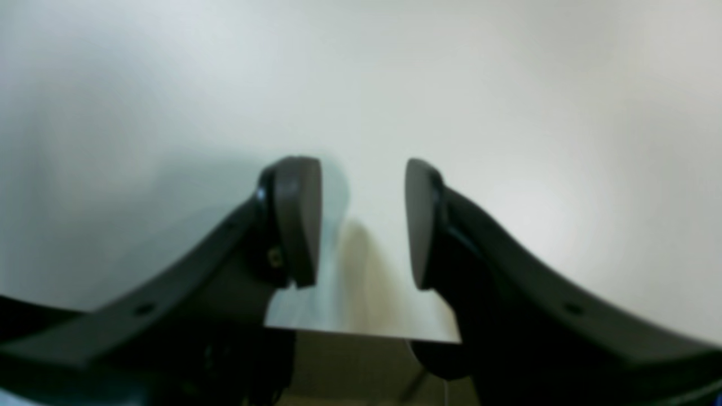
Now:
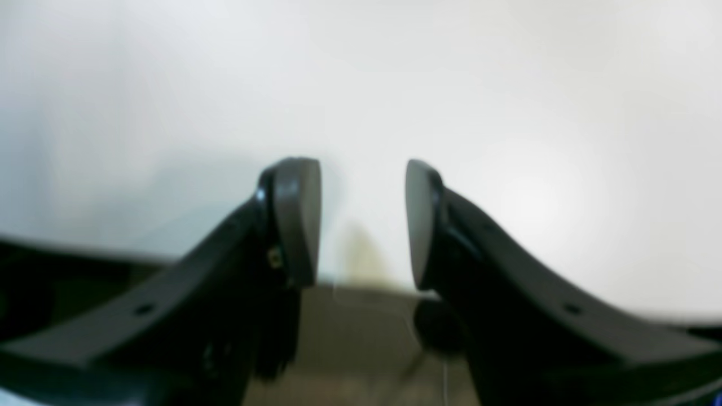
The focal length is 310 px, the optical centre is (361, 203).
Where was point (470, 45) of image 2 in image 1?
[450, 87]
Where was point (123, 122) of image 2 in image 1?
[95, 173]
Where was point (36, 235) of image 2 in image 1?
[2, 291]
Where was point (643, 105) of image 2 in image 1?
[629, 142]
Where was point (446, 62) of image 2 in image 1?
[427, 105]
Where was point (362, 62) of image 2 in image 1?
[341, 107]
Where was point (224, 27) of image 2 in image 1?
[199, 76]
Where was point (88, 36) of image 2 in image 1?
[59, 88]
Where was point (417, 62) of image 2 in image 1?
[397, 106]
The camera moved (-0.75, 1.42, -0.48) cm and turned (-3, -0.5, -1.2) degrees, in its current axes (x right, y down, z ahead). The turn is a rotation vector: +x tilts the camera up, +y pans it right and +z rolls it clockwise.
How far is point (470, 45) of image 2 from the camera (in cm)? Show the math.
Same point in image 1: (450, 87)
Lens distortion: small
Corrected for the turn = (450, 87) rotated by (3, 0.5, 1.2) degrees = (458, 70)
Disparity in y = 70 - 45 = 25 px
Pixels from centre = 70 - 203 = -133 px
Depth = (focal length * move down - pixels from centre * move ahead) / disparity = (310 * 1.42 - (-133) * (-0.48)) / 25 = (440.2 - 63.84) / 25 = 376.36 / 25 = 15.1 cm
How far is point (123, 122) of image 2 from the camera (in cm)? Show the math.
Same point in image 1: (95, 173)
Lens distortion: small
Corrected for the turn = (95, 173) rotated by (3, 0.5, 1.2) degrees = (99, 151)
Disparity in y = 151 - 122 = 29 px
Pixels from centre = 151 - 203 = -52 px
Depth = (focal length * move down - pixels from centre * move ahead) / disparity = (310 * 1.42 - (-52) * (-0.48)) / 29 = (440.2 - 24.96) / 29 = 415.24 / 29 = 14.3 cm
